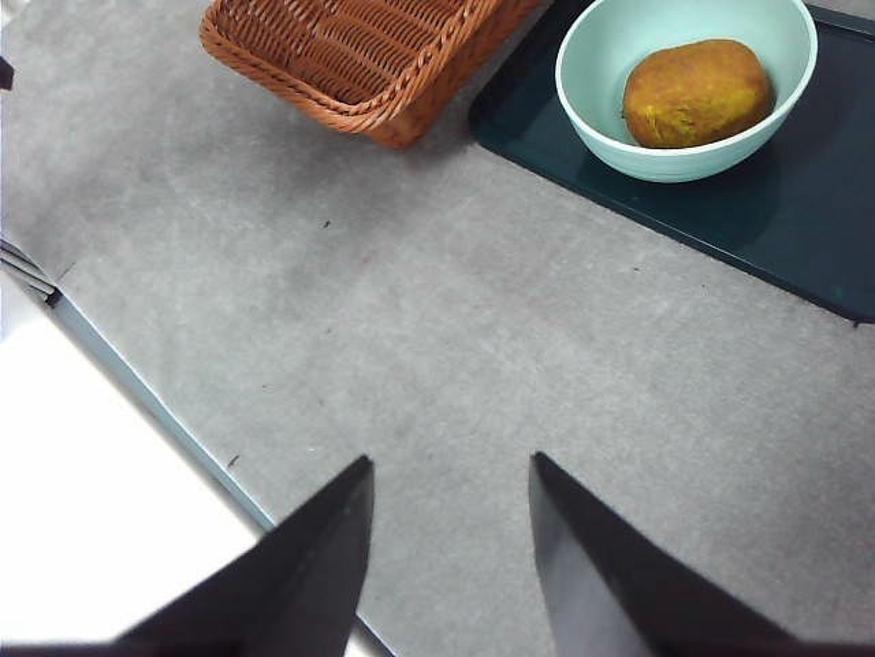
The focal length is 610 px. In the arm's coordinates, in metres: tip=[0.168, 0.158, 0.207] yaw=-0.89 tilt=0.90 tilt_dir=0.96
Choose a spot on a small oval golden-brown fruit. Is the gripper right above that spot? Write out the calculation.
Small oval golden-brown fruit: pixel (695, 92)
Where the gripper would land: (582, 572)
Error right in the image ≈ 0.082 m
Error up in the image ≈ 0.209 m
Image right, in the arm's axes = (cos(yaw), sin(yaw)) = (cos(-0.89), sin(-0.89)) = (0.629, -0.777)
Image up, in the arm's axes = (-sin(yaw), cos(yaw)) = (0.777, 0.629)
Move = error right · image right + error up · image up = 0.082 · (0.629, -0.777) + 0.209 · (0.777, 0.629) = (0.214, 0.068) m
Goal = tip + move = (0.168, 0.158) + (0.214, 0.068) = (0.382, 0.226) m
Length of the move = √(0.214² + 0.068²) = 0.225 m
Lined up (within 0.02 m)? 0.225 ≥ 0.02, so no
